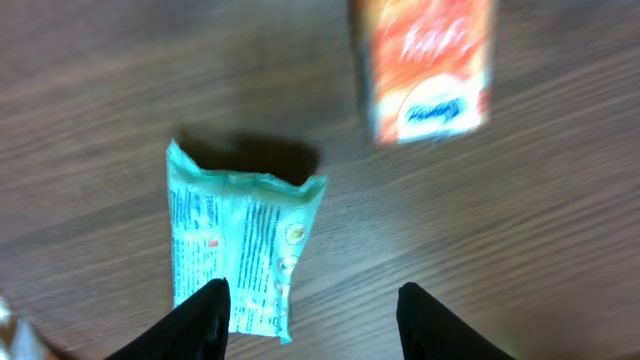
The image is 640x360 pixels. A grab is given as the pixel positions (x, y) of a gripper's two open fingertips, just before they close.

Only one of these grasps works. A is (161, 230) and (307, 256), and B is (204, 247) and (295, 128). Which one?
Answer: A

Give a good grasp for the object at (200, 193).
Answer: [[159, 240], [311, 256]]

